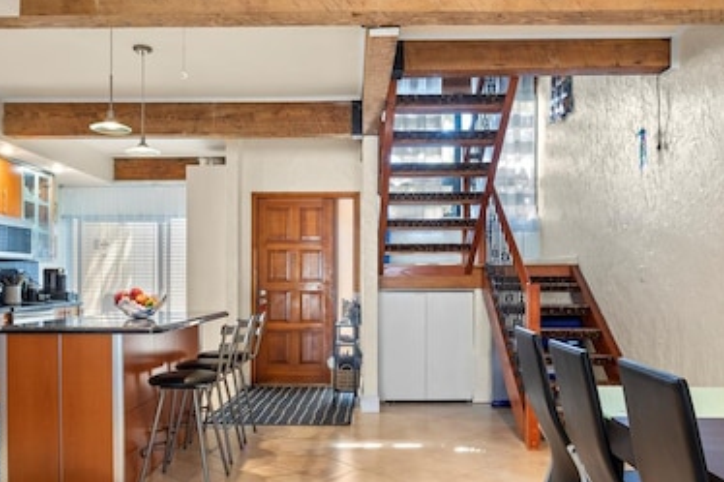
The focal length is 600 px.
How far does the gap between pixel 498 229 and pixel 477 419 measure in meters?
1.73

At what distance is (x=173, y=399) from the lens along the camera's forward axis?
3.98m

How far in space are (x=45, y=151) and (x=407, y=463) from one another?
4.83m

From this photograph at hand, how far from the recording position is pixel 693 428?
1.09 m

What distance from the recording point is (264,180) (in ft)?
22.2

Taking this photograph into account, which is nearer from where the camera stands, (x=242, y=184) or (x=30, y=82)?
(x=30, y=82)

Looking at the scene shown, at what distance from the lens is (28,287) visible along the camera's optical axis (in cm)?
626

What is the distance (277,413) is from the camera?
529 centimetres

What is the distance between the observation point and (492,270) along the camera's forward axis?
5.53 meters

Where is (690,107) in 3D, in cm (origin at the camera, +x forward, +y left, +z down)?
(402, -212, -86)

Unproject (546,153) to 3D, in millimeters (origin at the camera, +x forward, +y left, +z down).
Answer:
(6724, -2013, -938)

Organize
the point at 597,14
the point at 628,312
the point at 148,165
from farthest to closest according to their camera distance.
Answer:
the point at 148,165, the point at 628,312, the point at 597,14

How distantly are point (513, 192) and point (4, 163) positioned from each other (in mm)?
5620

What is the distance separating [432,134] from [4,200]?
424cm

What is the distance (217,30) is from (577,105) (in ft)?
11.5

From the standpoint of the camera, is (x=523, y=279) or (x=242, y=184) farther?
(x=242, y=184)

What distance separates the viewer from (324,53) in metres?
4.48

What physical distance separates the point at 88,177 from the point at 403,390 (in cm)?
449

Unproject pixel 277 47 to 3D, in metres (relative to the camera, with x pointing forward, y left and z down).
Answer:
(4.35, 0.60, -1.36)

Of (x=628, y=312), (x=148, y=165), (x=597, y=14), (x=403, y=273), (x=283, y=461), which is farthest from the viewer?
(x=148, y=165)

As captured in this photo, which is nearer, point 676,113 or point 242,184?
point 676,113

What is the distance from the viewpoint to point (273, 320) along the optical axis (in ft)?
22.1

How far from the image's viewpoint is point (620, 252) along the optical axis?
4.86 metres
